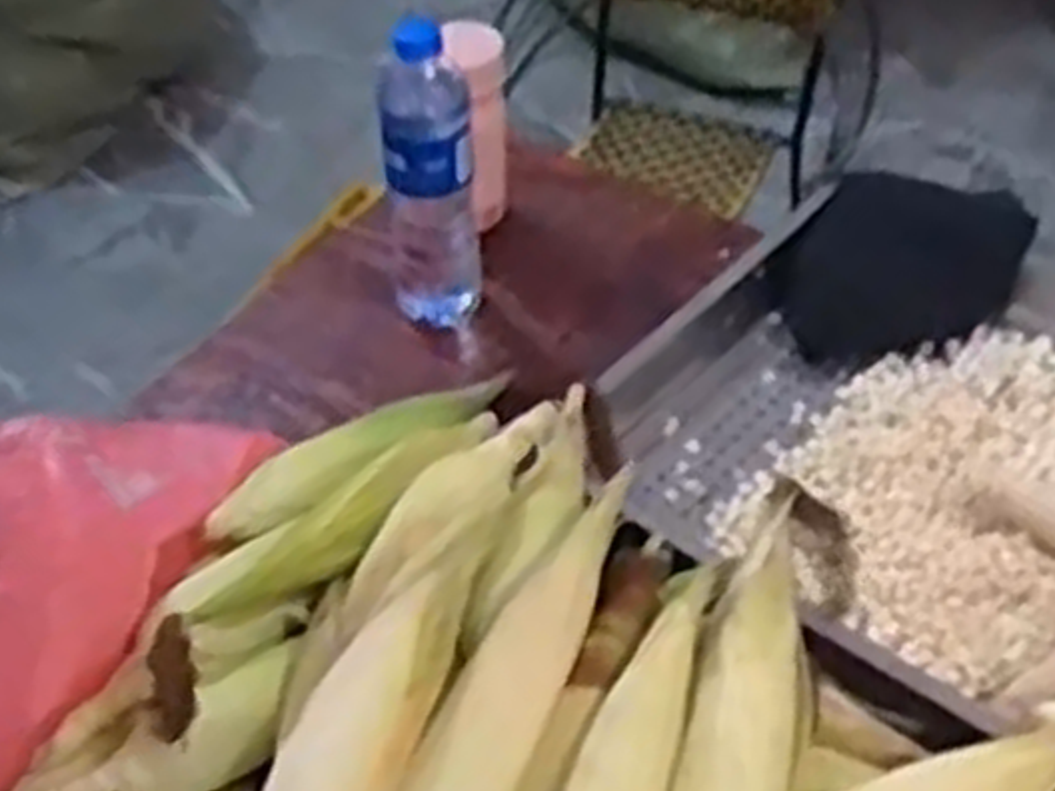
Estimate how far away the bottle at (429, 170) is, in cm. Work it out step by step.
Opposite edges: (415, 14), (437, 329)
Actual size ≈ 22.4 cm
Size in the image = √((437 - 415)² + (329 - 14)²) = 316 px
Focal length ≈ 1500 px
Distance = focal length × actual size / size in the image = 1500 × 22.4 / 316 = 106.3 cm
